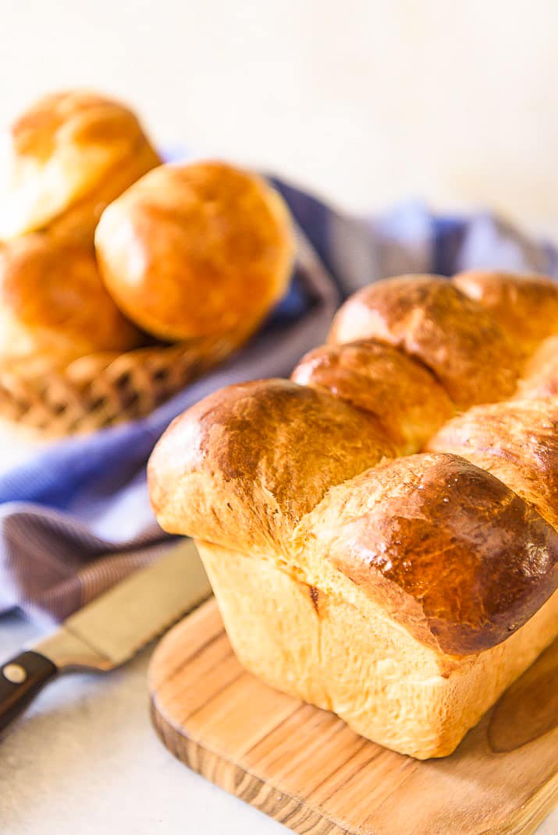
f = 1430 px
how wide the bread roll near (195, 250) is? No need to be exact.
The estimated width of the bread roll near (195, 250) is 0.08 metres.
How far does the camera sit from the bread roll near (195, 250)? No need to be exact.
From the lens, the bread roll near (195, 250) is about 0.58 metres away.
